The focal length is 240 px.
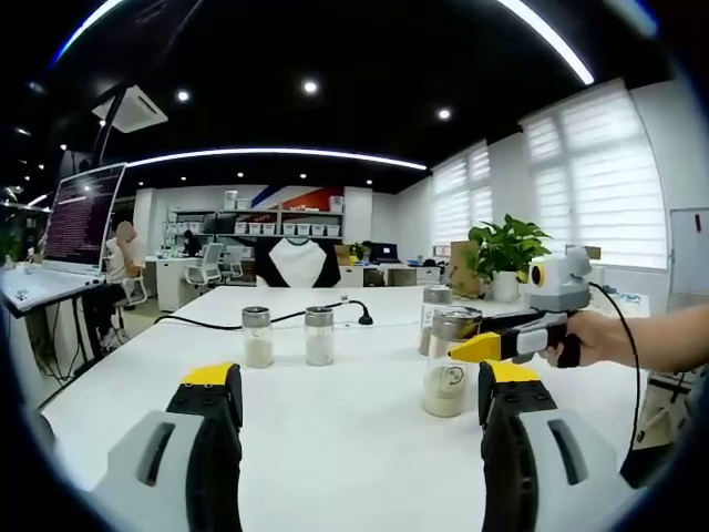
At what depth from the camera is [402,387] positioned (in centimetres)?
28.0

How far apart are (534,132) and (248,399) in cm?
317.8

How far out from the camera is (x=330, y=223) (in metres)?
5.110

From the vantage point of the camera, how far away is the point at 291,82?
2.002m

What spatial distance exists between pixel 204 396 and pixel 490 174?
3.444 m

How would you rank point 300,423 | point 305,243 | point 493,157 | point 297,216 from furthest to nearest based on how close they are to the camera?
point 297,216, point 493,157, point 305,243, point 300,423

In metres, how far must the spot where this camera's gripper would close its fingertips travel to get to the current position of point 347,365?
0.247

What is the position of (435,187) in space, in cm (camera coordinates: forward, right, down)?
(410.0, 138.5, -142.3)

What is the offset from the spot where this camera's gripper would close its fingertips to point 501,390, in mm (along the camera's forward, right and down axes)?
(-50, 61, 3)

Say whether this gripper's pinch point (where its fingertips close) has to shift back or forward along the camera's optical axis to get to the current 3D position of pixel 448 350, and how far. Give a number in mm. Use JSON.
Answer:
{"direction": "forward", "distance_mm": 80}

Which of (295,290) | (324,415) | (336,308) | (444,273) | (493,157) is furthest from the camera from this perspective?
(444,273)

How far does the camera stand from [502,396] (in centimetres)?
7.1

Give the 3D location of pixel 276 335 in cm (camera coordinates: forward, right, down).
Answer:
(45.0, -18.1, 15.1)

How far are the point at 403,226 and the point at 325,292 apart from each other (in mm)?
4630

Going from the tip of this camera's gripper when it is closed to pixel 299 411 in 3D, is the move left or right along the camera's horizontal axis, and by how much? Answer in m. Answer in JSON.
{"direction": "left", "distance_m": 0.068}

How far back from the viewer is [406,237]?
5.291 m

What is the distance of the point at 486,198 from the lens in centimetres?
284.0

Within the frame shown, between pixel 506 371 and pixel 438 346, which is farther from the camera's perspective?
pixel 438 346

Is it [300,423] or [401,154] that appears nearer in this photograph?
[300,423]

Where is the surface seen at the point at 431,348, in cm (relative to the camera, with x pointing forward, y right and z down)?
(22.0, 7.0, 8.7)

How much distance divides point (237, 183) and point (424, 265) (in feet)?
14.575

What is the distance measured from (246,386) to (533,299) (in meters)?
0.382

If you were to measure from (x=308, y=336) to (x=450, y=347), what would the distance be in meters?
0.217

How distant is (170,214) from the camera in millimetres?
4139

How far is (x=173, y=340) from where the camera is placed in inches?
12.85

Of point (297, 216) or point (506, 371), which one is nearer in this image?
point (506, 371)

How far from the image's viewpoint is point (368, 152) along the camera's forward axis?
13.187ft
